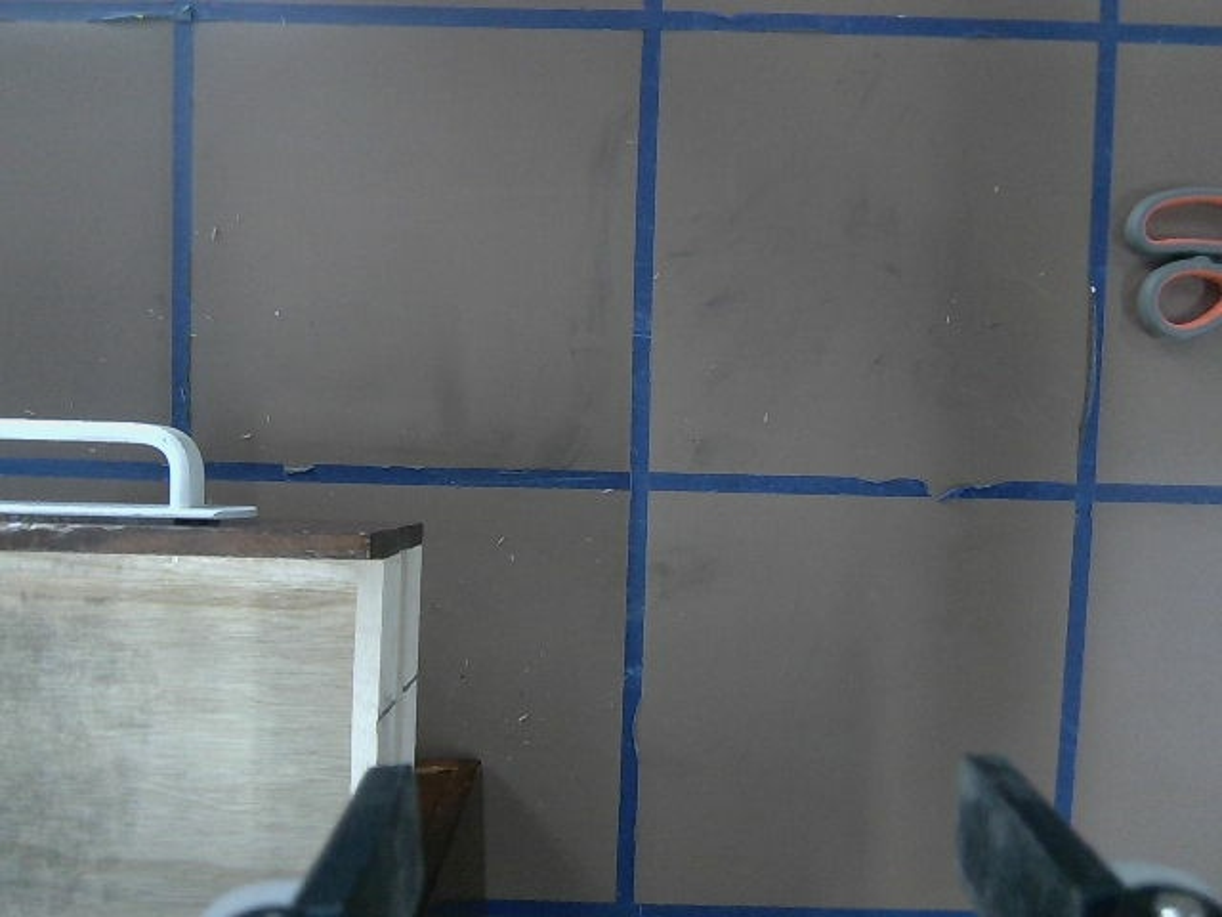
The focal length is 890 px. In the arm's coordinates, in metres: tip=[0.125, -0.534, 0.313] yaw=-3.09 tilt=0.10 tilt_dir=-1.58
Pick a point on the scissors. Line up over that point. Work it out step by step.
Scissors: pixel (1177, 199)
Going straight down, the gripper lands at: (640, 568)
Gap right in the picture ≈ 0.281 m
Gap up in the picture ≈ 0.186 m
Picture right, in the arm's axes = (cos(yaw), sin(yaw)) = (cos(-3.09), sin(-3.09)) = (-0.999, -0.052)
Picture up, in the arm's axes = (-sin(yaw), cos(yaw)) = (0.052, -0.999)
Move = gap right × picture right + gap up × picture up = 0.281 × (-0.999, -0.052) + 0.186 × (0.052, -0.999) = (-0.271, -0.200) m
New position = tip + move = (0.125, -0.534) + (-0.271, -0.200) = (-0.146, -0.734) m
Distance to move = √((-0.271)² + (-0.200)²) = 0.337 m
Lined up already (within 0.02 m)? 0.337 ≥ 0.02, so no
